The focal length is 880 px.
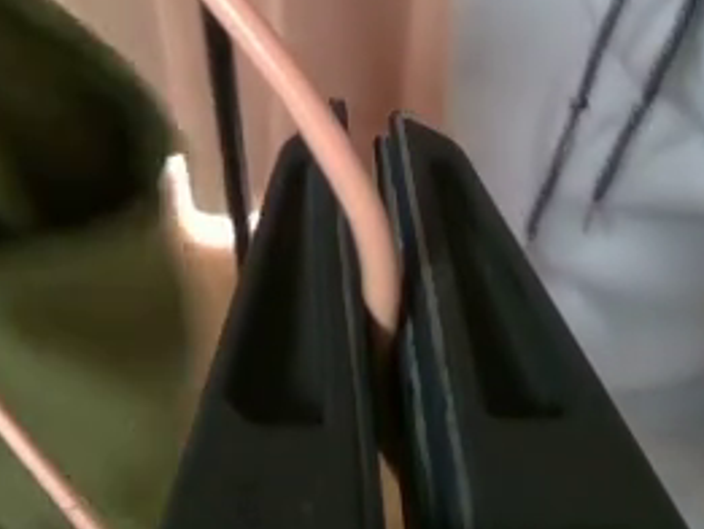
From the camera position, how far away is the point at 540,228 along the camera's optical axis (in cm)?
47.2

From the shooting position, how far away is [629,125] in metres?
0.356

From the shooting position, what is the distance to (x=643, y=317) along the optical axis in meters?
0.399

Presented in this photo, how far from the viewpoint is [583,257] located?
0.431m

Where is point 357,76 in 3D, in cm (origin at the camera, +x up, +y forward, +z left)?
(19.7, 90.9, -0.5)

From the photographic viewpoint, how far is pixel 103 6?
3.166 feet

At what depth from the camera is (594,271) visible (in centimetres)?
42.7

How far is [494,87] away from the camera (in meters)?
0.525

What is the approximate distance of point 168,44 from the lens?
100.6 centimetres

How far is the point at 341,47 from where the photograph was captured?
858mm
